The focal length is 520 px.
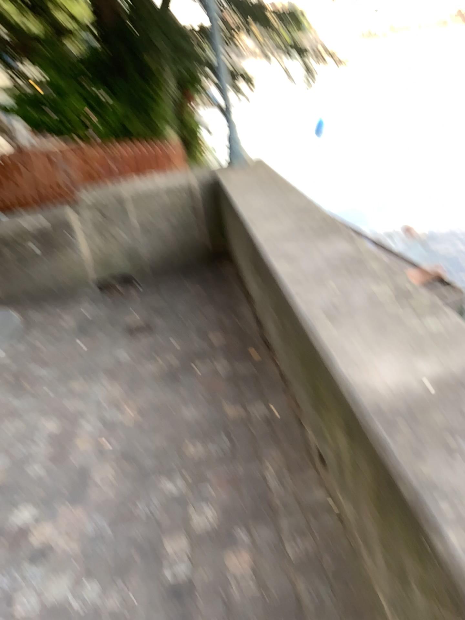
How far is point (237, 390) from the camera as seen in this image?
267cm

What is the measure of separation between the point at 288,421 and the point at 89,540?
0.96 meters

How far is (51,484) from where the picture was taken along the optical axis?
227cm

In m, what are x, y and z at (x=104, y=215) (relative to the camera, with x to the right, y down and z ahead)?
(-1.07, -0.77, 4.31)

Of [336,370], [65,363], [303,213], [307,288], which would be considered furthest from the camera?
[65,363]

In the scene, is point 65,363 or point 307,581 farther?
point 65,363

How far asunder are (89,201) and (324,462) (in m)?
3.17

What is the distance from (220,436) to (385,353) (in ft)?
3.72

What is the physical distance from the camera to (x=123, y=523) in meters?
1.99

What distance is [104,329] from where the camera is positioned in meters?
3.69

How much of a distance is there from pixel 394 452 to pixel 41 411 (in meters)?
2.22

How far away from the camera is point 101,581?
1.77 meters

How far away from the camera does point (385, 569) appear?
130 centimetres

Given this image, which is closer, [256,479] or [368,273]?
[368,273]

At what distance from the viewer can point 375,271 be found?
6.26 feet

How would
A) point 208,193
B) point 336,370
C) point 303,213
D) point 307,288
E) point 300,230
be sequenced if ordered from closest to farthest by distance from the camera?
point 336,370 < point 307,288 < point 300,230 < point 303,213 < point 208,193

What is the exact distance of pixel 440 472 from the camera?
1.04 m

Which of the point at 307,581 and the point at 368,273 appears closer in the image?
the point at 307,581

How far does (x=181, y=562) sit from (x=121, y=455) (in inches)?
27.4

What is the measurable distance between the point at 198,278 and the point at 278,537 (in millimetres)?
2677

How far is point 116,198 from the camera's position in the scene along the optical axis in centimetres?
428

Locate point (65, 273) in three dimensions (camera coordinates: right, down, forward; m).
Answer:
(-1.44, -0.29, 4.43)

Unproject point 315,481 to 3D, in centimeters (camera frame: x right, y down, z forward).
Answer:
(32, 67, 202)
